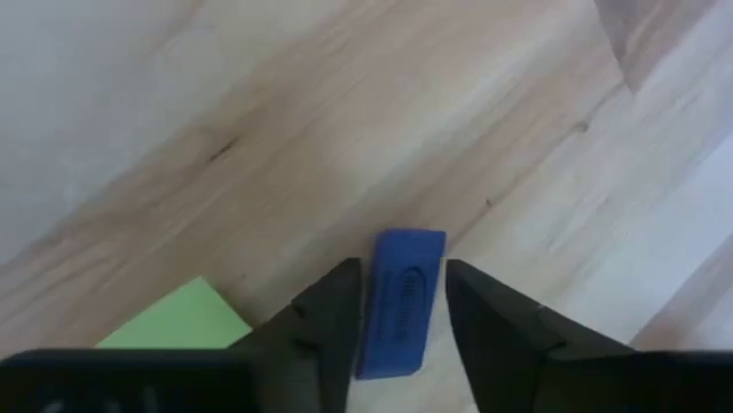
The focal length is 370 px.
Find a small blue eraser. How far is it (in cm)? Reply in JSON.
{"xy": [400, 286], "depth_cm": 10.1}
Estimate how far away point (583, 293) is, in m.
0.136
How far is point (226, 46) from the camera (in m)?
0.083
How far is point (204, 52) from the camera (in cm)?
8.1
